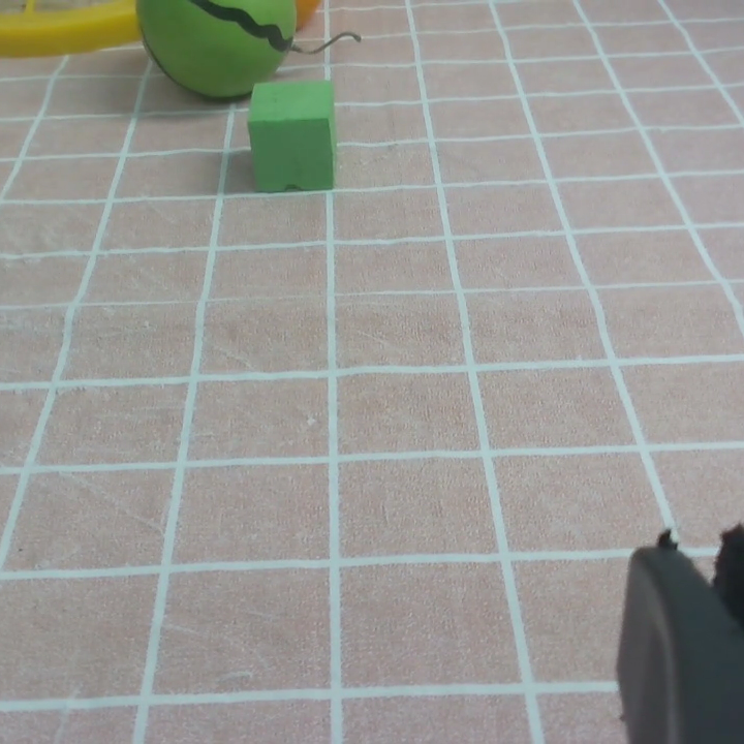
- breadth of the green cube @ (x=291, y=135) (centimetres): 3.6
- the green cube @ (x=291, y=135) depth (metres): 0.401
